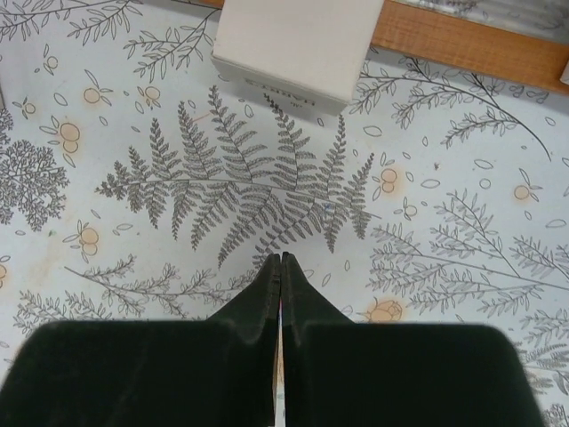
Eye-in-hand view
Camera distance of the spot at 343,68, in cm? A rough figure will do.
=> That's 13 cm.
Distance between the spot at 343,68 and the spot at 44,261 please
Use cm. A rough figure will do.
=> 20 cm or so.
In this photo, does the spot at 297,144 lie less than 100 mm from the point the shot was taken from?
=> Nope.
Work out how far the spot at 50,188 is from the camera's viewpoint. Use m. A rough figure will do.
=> Around 0.20 m.
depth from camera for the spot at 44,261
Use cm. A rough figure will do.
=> Depth: 21 cm.
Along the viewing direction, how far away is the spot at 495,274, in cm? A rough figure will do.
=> Roughly 21 cm.
